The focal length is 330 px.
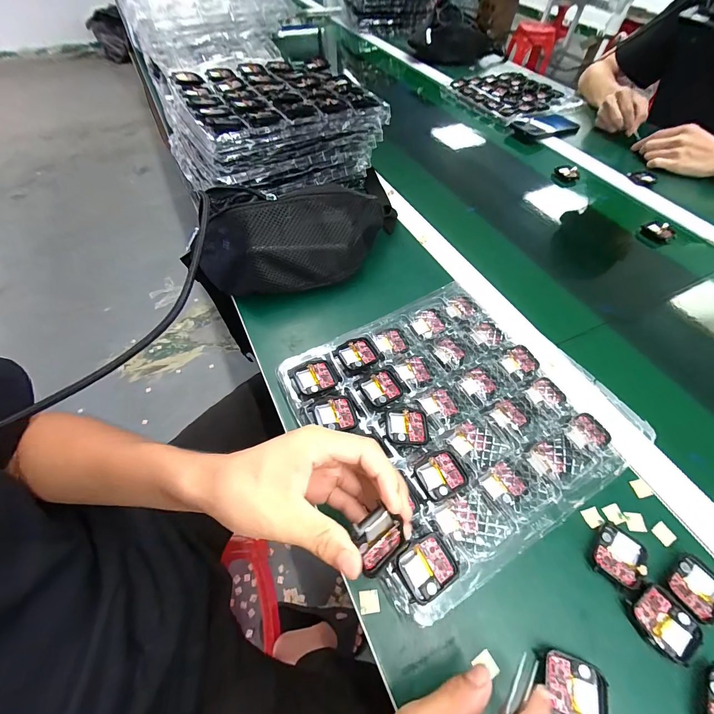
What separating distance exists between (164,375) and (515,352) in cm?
117.7

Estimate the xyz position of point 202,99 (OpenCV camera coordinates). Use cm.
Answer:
(-23.3, -38.7, 49.6)

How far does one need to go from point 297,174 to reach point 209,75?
0.22m

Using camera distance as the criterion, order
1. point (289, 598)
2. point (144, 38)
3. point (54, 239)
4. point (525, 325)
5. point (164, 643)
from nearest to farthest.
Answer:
point (164, 643) < point (525, 325) < point (144, 38) < point (289, 598) < point (54, 239)

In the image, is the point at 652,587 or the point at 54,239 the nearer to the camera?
the point at 652,587

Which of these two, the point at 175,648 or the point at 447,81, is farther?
the point at 447,81

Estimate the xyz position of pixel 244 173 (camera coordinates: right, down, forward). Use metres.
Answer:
(-0.165, -0.271, 0.486)

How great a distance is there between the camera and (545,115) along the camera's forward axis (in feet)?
2.65

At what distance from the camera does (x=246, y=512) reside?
213mm

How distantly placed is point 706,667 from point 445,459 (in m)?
0.23

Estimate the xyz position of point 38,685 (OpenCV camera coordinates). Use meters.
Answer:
(-0.211, 0.217, 0.218)

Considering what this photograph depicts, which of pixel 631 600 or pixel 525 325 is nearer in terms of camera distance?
pixel 631 600

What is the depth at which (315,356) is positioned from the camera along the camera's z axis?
38.4cm

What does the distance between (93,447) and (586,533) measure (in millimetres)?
440

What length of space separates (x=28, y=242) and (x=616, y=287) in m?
2.25

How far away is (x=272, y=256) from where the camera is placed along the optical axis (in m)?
0.41

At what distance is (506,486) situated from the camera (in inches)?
12.10

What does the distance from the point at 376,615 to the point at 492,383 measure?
24.7cm

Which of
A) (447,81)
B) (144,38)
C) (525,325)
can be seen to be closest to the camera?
(525,325)

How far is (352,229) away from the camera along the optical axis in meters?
0.44

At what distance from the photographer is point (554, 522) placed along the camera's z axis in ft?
0.93

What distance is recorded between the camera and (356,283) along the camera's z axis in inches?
17.76

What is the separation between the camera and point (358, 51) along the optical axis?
1174mm
